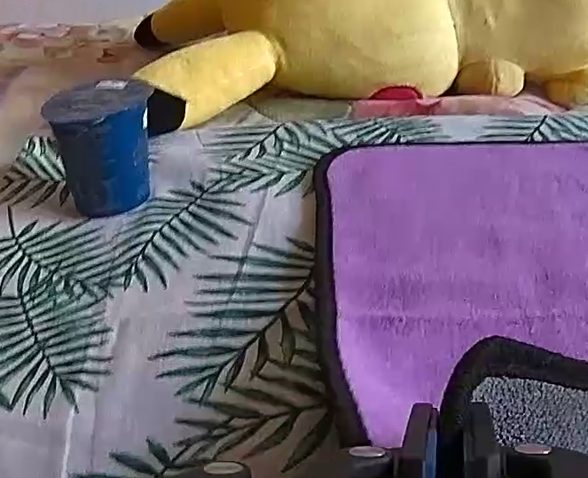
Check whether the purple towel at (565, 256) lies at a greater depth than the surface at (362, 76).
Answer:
no
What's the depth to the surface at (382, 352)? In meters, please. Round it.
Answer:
roughly 0.26 meters
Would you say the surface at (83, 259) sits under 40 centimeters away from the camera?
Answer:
yes
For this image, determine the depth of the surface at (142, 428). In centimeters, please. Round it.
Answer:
roughly 24 centimeters
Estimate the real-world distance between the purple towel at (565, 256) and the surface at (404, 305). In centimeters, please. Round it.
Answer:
roughly 9 centimeters
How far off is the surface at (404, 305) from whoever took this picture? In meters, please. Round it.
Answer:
roughly 0.29 meters
